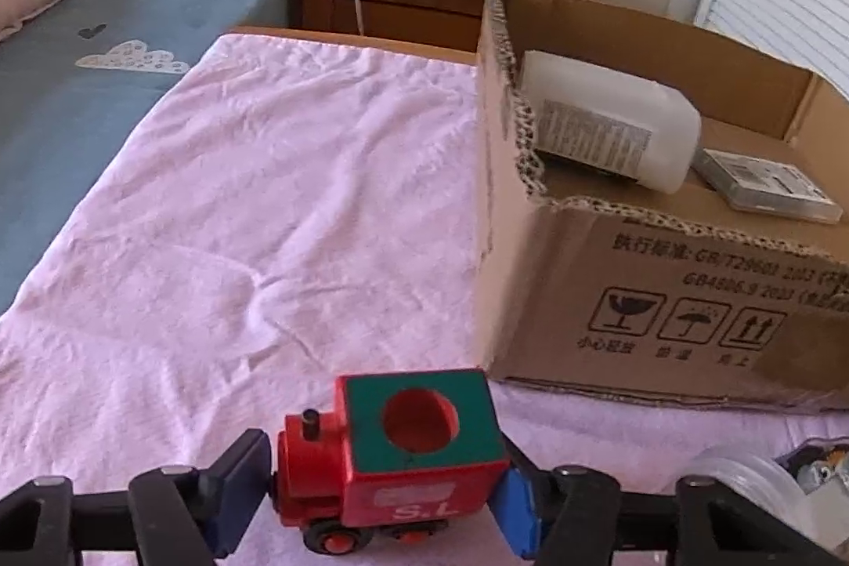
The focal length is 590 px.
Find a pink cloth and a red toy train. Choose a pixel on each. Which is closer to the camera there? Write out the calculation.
Pink cloth: pixel (276, 235), depth: about 22.9 cm
Red toy train: pixel (406, 455), depth: about 11.6 cm
Comparison: 11.6 < 22.9
Closer to the camera: red toy train
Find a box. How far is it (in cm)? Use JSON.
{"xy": [607, 288], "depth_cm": 15.2}
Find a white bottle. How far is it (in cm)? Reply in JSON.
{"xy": [615, 122], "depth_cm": 22.3}
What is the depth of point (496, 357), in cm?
17.9
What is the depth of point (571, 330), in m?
0.166
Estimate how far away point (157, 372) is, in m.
0.180
